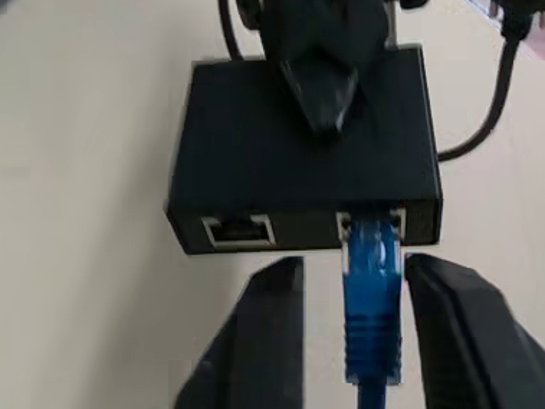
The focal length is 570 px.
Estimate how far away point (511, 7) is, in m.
0.174
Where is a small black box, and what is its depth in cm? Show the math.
Location: (259, 185)
Edge pixels: (176, 157), (435, 145)
Span in pixels = √((435 − 176)² + (157 − 145)²) = 259 px
Physical span ≈ 5.5 cm
Distance = focal length × physical span / span in pixels = 570 × 5.5 / 259 = 12.1 cm
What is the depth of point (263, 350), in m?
0.071
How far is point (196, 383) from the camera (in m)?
0.069
